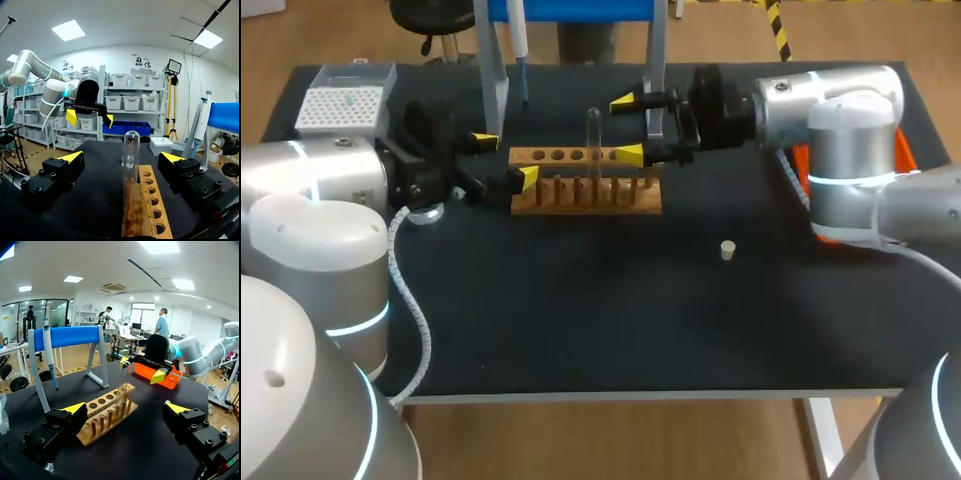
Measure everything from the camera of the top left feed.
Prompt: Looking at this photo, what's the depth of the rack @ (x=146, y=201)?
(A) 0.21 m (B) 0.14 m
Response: (B)

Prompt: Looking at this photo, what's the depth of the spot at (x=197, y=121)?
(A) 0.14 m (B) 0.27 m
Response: (B)

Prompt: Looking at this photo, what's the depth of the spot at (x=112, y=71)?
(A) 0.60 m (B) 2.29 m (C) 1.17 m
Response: (B)

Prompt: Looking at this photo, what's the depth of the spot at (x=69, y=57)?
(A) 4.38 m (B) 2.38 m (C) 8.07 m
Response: (B)

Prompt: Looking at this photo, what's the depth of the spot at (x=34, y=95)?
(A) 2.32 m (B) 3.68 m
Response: (A)

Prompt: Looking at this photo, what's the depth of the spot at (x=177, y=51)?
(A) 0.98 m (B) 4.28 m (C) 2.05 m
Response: (C)

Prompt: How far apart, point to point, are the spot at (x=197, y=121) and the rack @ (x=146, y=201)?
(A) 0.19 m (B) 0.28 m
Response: (B)

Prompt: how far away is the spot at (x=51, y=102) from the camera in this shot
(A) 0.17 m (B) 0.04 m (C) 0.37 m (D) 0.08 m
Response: (C)

